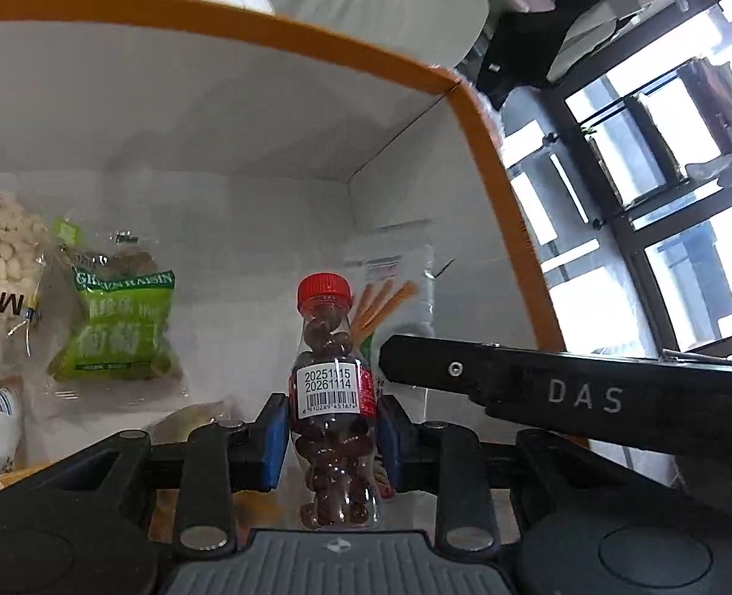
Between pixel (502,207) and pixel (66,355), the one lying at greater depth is pixel (502,207).
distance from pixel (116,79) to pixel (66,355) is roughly 0.11 metres
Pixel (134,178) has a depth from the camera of 0.21 metres.
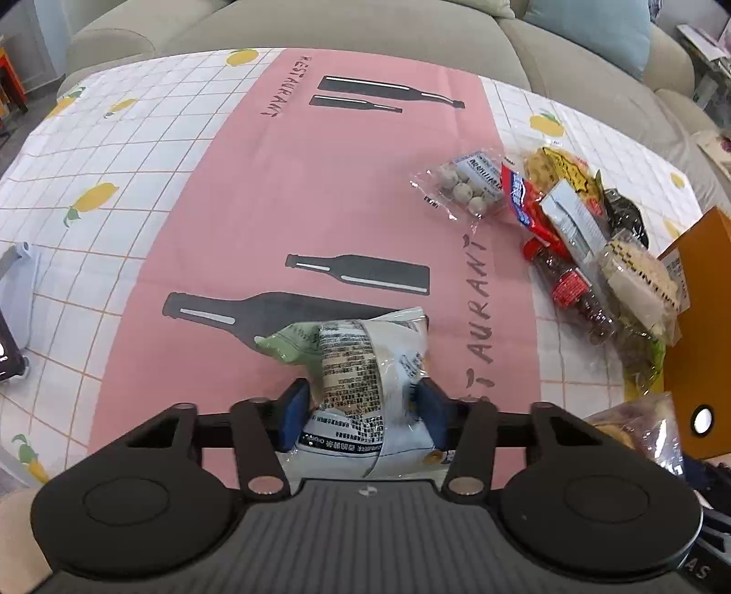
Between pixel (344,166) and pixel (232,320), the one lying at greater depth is pixel (344,166).
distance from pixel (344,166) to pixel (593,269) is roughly 0.22 metres
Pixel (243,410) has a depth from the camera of 0.09 metres.
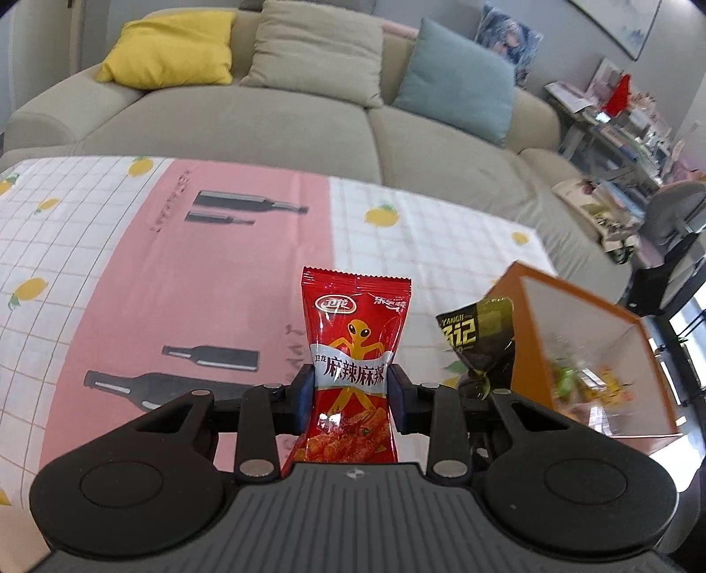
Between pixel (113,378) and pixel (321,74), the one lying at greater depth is pixel (321,74).
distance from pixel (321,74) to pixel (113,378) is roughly 0.96 metres
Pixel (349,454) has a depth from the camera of 0.13 metres.
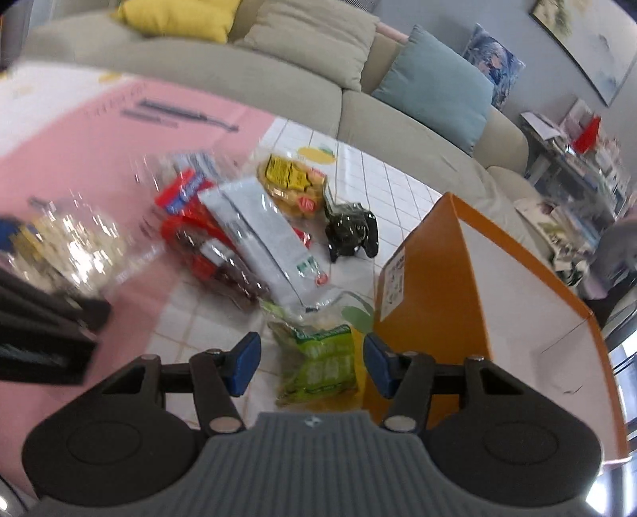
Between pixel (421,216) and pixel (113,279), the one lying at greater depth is pixel (421,216).
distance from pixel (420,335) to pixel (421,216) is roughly 0.32 metres
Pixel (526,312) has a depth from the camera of 0.29 metres.
